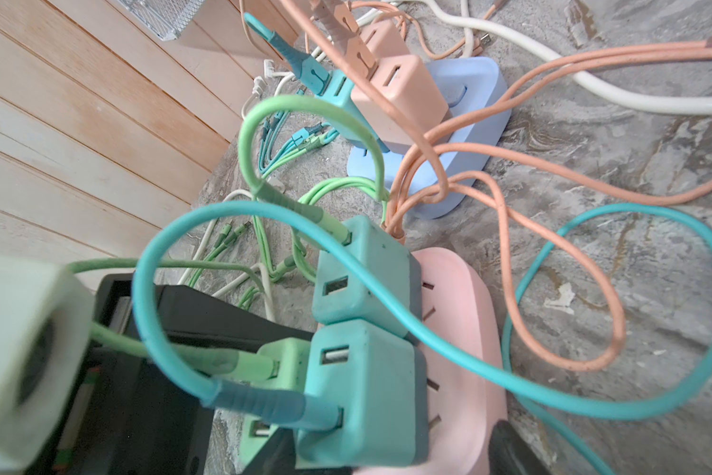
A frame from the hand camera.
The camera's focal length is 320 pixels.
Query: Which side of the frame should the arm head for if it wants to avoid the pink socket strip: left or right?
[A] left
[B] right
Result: A
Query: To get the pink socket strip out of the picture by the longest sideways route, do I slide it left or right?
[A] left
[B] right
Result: A
